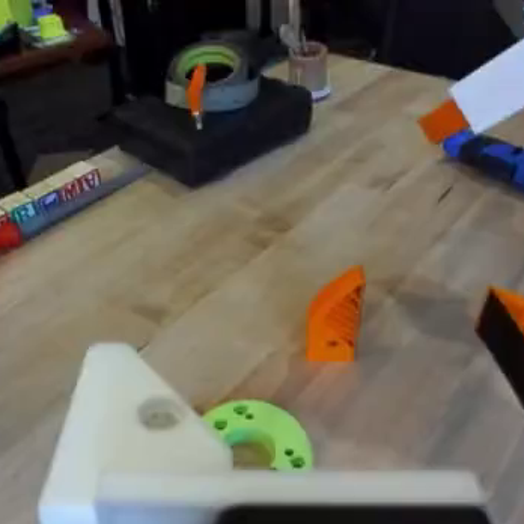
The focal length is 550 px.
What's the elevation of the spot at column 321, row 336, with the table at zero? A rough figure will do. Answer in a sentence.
The spot at column 321, row 336 is 3 centimeters above the table.
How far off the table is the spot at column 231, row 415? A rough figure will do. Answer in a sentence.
Measured up from the table, the spot at column 231, row 415 is at 2 centimeters.
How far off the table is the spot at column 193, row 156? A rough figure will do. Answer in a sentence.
The spot at column 193, row 156 is 5 centimeters above the table.
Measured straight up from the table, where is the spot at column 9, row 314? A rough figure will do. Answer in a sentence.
The spot at column 9, row 314 is 0 centimeters above the table.
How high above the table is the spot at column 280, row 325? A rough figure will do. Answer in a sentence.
Relative to the table, the height of the spot at column 280, row 325 is 0 centimeters.
